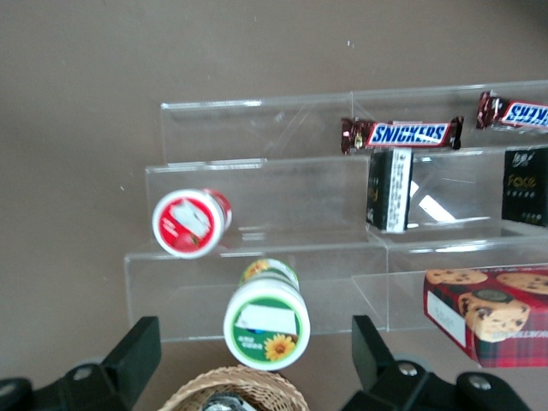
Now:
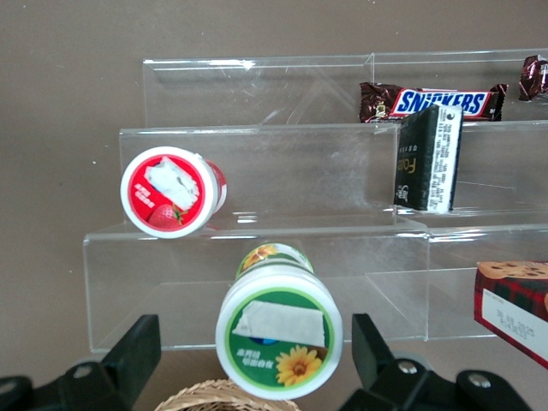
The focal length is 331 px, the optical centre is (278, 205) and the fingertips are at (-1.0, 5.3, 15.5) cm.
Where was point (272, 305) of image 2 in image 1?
[261, 307]
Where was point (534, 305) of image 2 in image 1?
[453, 303]
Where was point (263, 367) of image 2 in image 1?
[256, 348]
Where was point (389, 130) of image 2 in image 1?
[361, 162]
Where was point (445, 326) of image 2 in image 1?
[402, 319]
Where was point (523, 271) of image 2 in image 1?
[455, 277]
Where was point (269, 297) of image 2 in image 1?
[259, 302]
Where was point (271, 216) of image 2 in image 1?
[267, 233]
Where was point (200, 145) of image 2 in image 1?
[210, 179]
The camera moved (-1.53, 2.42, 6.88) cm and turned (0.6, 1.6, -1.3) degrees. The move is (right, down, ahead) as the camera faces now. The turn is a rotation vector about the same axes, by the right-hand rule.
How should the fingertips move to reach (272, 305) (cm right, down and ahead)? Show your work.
Match in image 1: (261, 307)
Lens distortion: small
Corrected for the turn = (261, 307) rotated by (-0.6, -1.6, 1.3) degrees = (249, 310)
Shift in x = 249 - 272 = -23 px
Pixels from centre = 249 - 278 = -29 px
Depth = (focal length * move right - pixels from centre * move ahead) / shift = (331 * (-1.53) - (-29) * 6.88) / (-23) = (-506.43 - (-199.52)) / (-23) = -306.91 / (-23) = 13.3 cm
Right of the camera = (x - centre x) * depth / focal length = (272 - 278) * 13.3 / 331 = -0.2 cm
Down from the camera = (y - centre y) * depth / focal length = (305 - 205) * 13.3 / 331 = 4.0 cm
Offset = (right, down, depth) - fingertips = (-0.2, 4.0, 13.3) - (-1.0, 5.3, 15.5) = (0.8, -1.3, -2.2) cm
Between the fingers? maybe
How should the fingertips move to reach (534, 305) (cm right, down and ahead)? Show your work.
Match in image 1: (453, 303)
Lens distortion: small
Corrected for the turn = (453, 303) rotated by (-0.6, -1.6, 1.3) degrees = (440, 309)
Shift in x = 440 - 534 = -94 px
Pixels from centre = 440 - 278 = 162 px
Depth = (focal length * move right - pixels from centre * move ahead) / shift = (331 * (-1.53) - 162 * 6.88) / (-94) = (-506.43 - 1114.56) / (-94) = -1620.99 / (-94) = 17.2 cm
Right of the camera ≈ 13.5 cm
Down from the camera ≈ 5.2 cm
Offset = (right, down, depth) - fingertips = (13.5, 5.2, 17.2) - (-1.0, 5.3, 15.5) = (14.5, -0.1, 1.7) cm
Between the fingers? no
